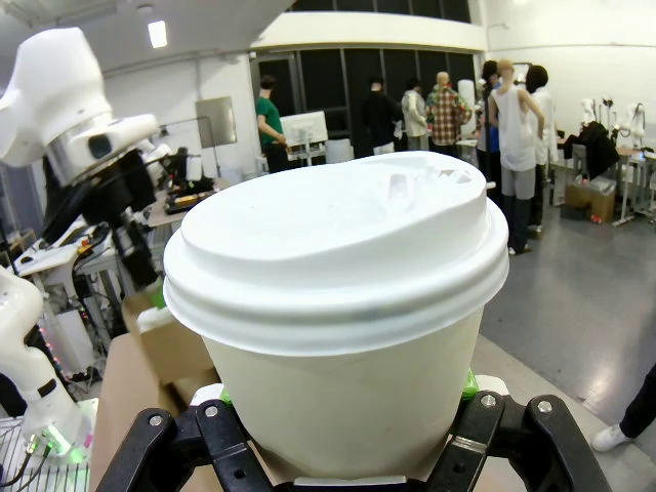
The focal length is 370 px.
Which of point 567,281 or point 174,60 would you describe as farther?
point 174,60

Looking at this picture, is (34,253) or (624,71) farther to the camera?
(624,71)

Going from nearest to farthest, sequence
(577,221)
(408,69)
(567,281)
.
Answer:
(567,281) → (577,221) → (408,69)

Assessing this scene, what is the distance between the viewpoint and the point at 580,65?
4.826m

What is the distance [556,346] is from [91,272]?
2.766 m

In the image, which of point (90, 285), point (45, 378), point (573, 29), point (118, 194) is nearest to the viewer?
point (118, 194)

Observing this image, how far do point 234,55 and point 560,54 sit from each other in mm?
5820

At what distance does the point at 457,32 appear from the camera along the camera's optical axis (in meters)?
6.552

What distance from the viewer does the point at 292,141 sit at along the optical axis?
15.534 ft

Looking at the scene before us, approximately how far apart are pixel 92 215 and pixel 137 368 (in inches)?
21.49

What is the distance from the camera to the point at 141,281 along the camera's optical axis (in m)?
0.340

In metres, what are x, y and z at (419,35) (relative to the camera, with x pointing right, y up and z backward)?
(1.808, 4.330, -6.323)

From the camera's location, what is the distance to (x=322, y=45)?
5901 mm

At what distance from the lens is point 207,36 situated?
14.336 feet

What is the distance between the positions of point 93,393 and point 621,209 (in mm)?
5728

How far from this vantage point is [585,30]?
4440 millimetres

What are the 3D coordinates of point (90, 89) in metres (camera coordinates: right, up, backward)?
(-0.241, 0.168, -0.298)

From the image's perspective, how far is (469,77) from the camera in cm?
712.7

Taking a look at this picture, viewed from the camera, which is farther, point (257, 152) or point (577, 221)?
point (257, 152)

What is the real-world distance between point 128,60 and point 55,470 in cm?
565.2

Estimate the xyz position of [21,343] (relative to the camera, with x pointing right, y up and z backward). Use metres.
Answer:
(-0.648, -0.188, -0.578)

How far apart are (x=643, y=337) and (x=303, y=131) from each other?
4.435 meters

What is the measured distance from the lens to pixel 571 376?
163.5 cm
